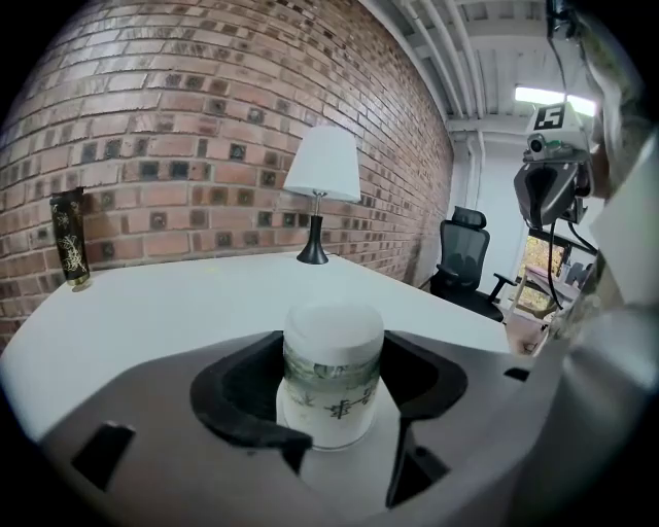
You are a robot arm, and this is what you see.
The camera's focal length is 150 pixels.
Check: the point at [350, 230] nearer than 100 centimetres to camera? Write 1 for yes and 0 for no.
1
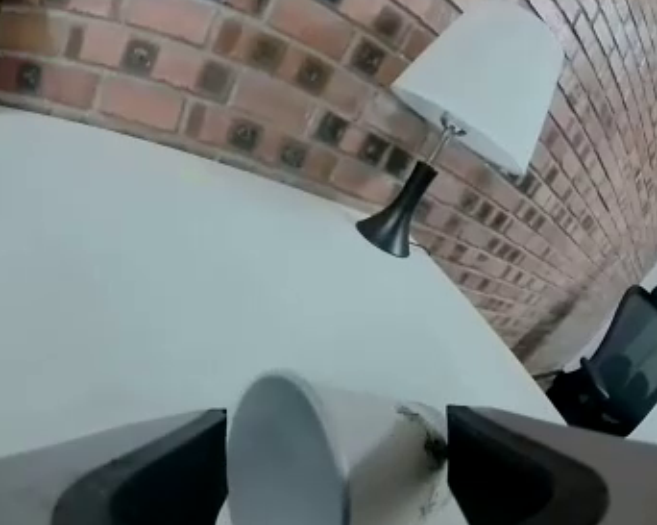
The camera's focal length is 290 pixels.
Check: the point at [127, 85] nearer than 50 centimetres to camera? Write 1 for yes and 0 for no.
1
